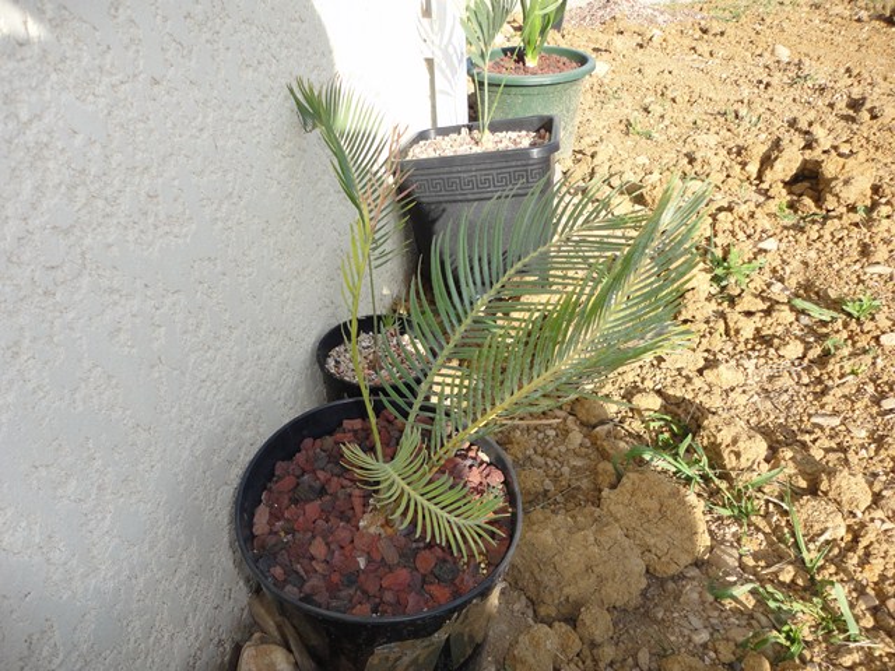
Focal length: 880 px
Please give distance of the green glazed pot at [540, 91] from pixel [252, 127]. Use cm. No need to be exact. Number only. 105
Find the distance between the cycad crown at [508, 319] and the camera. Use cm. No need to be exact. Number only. 103
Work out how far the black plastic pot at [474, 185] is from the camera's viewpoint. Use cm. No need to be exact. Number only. 155
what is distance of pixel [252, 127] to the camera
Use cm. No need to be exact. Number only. 109
